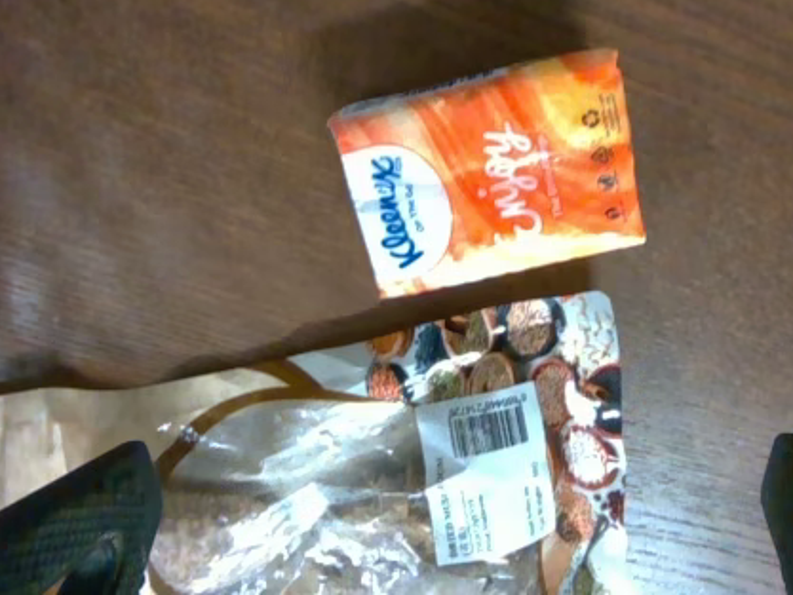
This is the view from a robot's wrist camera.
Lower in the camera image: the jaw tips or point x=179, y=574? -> Point x=179, y=574.
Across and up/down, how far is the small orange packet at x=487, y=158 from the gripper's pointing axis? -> Right: 6 millimeters, then up: 24 millimeters.
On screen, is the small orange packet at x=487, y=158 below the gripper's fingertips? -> No.
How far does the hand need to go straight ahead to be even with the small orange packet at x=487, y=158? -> Roughly 82 millimeters.
